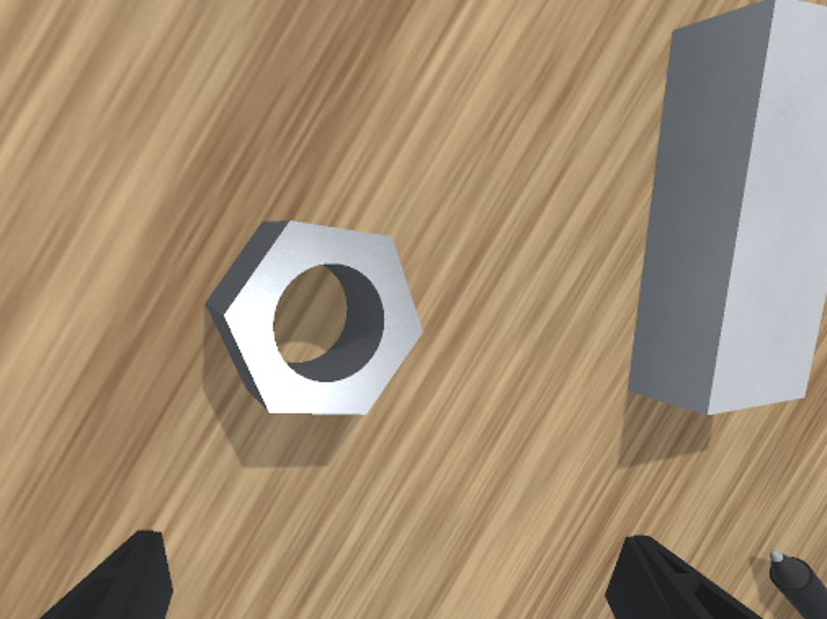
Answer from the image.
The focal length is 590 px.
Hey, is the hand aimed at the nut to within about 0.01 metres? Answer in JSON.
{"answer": false}
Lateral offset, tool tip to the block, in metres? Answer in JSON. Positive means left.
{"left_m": -0.095}
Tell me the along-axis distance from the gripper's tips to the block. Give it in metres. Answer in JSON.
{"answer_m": 0.079}
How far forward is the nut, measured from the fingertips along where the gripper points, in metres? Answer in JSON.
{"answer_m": 0.048}
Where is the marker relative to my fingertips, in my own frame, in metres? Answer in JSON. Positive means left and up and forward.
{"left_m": -0.190, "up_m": -0.126, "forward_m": 0.088}
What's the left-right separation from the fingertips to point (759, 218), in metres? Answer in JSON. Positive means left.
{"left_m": -0.100}
